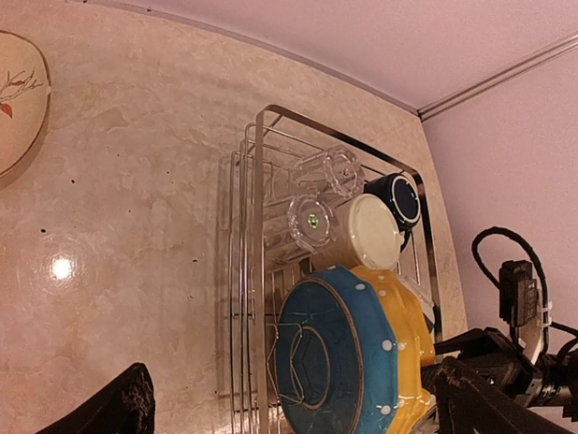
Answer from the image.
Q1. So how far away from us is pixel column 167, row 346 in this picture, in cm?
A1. 30.6

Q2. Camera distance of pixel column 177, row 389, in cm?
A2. 29.7

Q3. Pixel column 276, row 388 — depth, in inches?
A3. 13.5

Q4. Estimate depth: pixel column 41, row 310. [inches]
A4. 9.4

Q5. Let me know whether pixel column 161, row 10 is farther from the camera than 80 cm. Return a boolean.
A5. false

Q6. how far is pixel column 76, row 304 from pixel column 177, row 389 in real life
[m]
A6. 0.133

